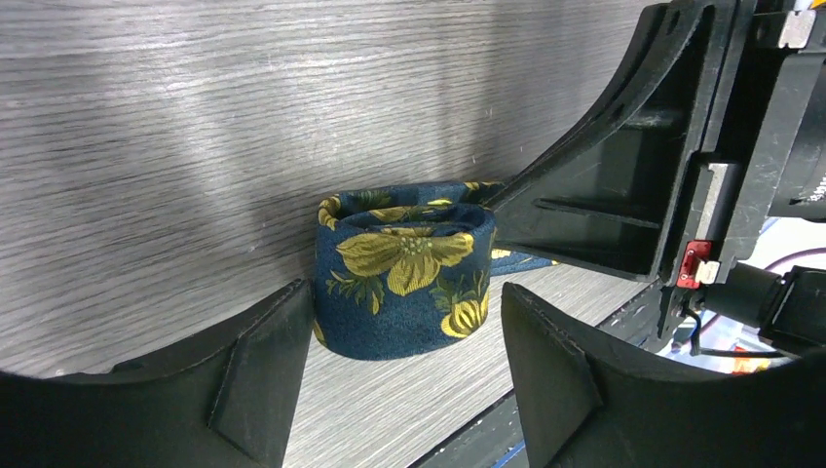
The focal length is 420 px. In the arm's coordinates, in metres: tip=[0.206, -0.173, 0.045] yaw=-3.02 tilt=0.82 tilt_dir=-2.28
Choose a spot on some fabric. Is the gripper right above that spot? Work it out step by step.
Fabric: at (408, 258)
Where the gripper would land: (405, 287)
Error right in the picture: about -0.010 m
Error up in the picture: about 0.018 m
Picture right, in the arm's axes = (cos(yaw), sin(yaw)) = (cos(-3.02), sin(-3.02)) = (-0.993, -0.121)
Picture up, in the arm's axes = (-sin(yaw), cos(yaw)) = (0.121, -0.993)
Move = error right * picture right + error up * picture up = -0.010 * (-0.993, -0.121) + 0.018 * (0.121, -0.993) = (0.012, -0.017) m
Goal = tip + move = (0.206, -0.173) + (0.012, -0.017) = (0.218, -0.190) m
Length of the move = sqrt(0.012^2 + (-0.017)^2) = 0.021 m
Lined up (within 0.02 m)? 0.021 >= 0.02, so no
